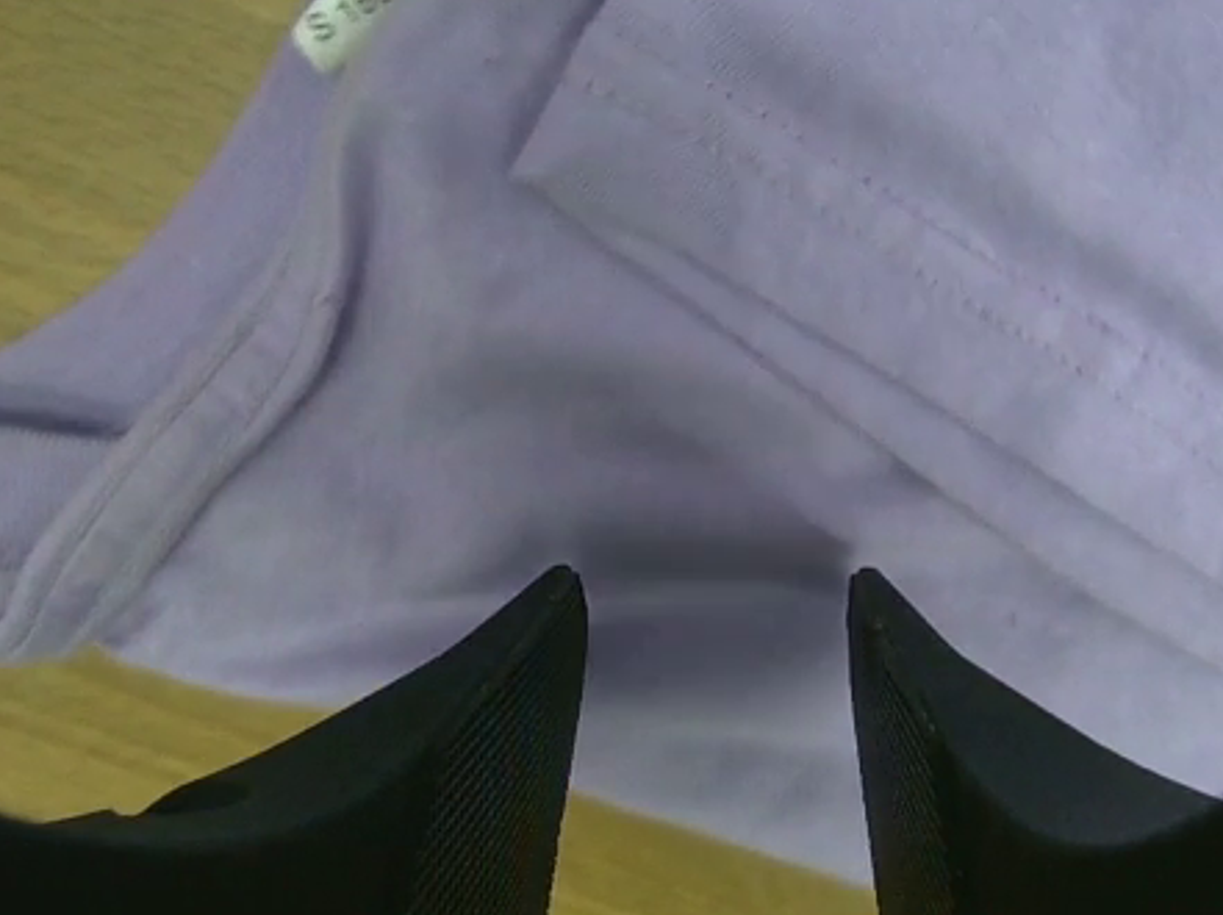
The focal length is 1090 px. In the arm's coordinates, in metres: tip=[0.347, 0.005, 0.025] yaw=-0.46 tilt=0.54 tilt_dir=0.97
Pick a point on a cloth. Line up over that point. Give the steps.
Cloth: at (1071, 203)
Where the gripper would land: (707, 571)
Gap right in the picture ≈ 0.048 m
Gap up in the picture ≈ 0.052 m
Picture right, in the arm's axes = (cos(yaw), sin(yaw)) = (cos(-0.46), sin(-0.46)) = (0.896, -0.444)
Picture up, in the arm's axes = (-sin(yaw), cos(yaw)) = (0.444, 0.896)
Move = gap right · picture right + gap up · picture up = 0.048 · (0.896, -0.444) + 0.052 · (0.444, 0.896) = (0.066, 0.025) m
New position = tip + move = (0.347, 0.005) + (0.066, 0.025) = (0.413, 0.030) m
Length of the move = √(0.066² + 0.025²) = 0.071 m
Lined up before moving (within 0.02 m)? 0.071 ≥ 0.02, so no
